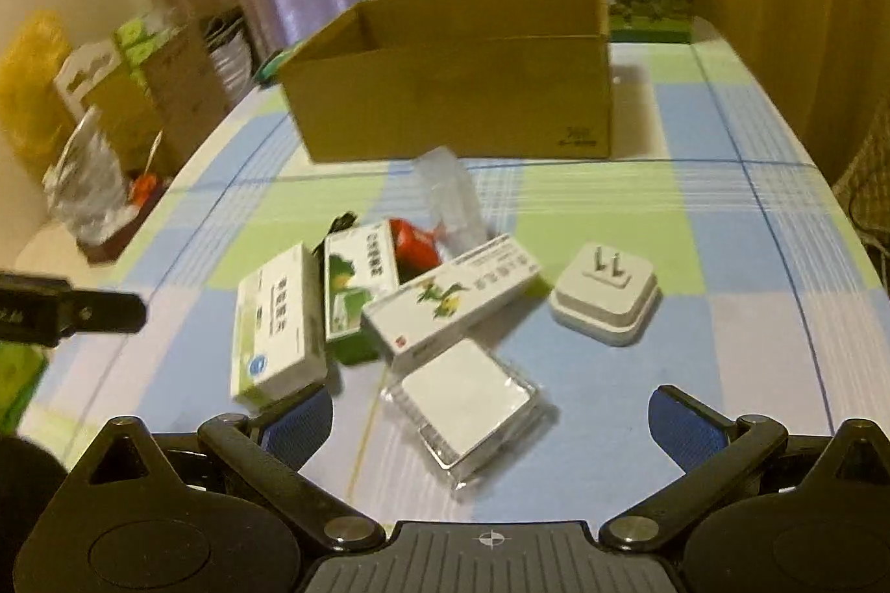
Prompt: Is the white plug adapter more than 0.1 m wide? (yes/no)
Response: No

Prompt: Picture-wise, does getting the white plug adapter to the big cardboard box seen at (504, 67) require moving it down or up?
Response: Up

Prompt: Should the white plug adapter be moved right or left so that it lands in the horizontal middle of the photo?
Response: Left

